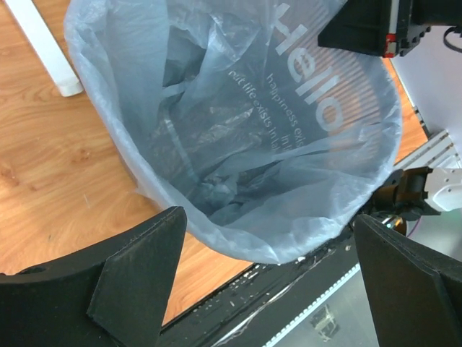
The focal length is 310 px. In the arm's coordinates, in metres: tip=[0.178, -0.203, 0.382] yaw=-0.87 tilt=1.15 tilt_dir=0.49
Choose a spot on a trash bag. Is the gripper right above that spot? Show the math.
Trash bag: at (250, 116)
Going straight down, the gripper lands at: (169, 236)
Offset right in the picture: about 0.080 m
Offset up in the picture: about 0.165 m
Picture right, in the arm's axes = (cos(yaw), sin(yaw)) = (cos(-0.87), sin(-0.87)) = (0.645, -0.764)
Picture up, in the arm's axes = (-sin(yaw), cos(yaw)) = (0.764, 0.645)
Move = offset right * picture right + offset up * picture up = 0.080 * (0.645, -0.764) + 0.165 * (0.764, 0.645) = (0.178, 0.045) m
Goal = tip + move = (0.178, -0.203) + (0.178, 0.045) = (0.356, -0.158) m
Length of the move = sqrt(0.178^2 + 0.045^2) = 0.184 m
Lined up (within 0.02 m)? 0.184 >= 0.02, so no
